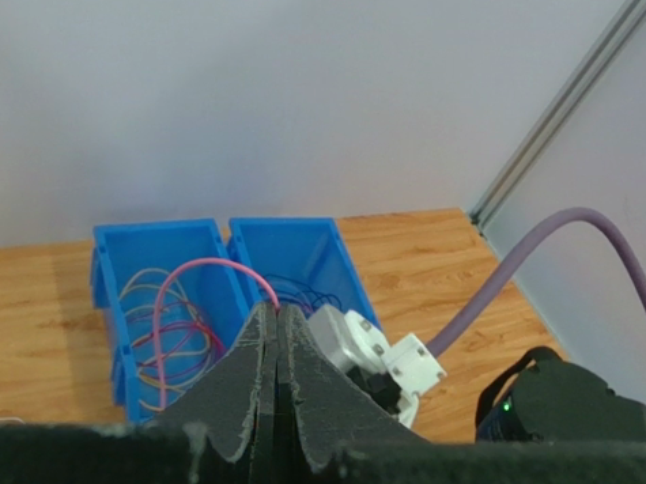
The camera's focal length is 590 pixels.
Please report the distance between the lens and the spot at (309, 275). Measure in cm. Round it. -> about 86 cm
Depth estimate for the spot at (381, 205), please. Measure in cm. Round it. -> about 104 cm
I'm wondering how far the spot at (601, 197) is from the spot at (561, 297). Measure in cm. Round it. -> about 18 cm
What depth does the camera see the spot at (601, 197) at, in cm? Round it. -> about 97 cm
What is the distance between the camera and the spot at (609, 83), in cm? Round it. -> about 94 cm
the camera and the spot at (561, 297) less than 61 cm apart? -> no
